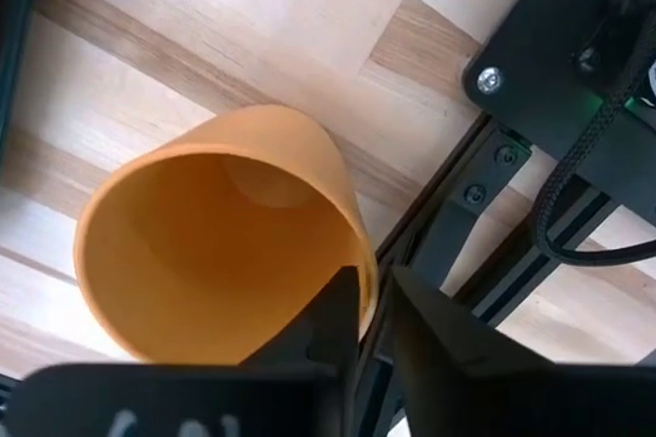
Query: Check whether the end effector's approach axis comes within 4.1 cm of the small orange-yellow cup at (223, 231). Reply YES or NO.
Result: NO
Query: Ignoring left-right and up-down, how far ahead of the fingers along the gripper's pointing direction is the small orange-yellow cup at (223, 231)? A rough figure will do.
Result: The forward distance from the fingertips along the tool axis to the small orange-yellow cup at (223, 231) is 6 cm.
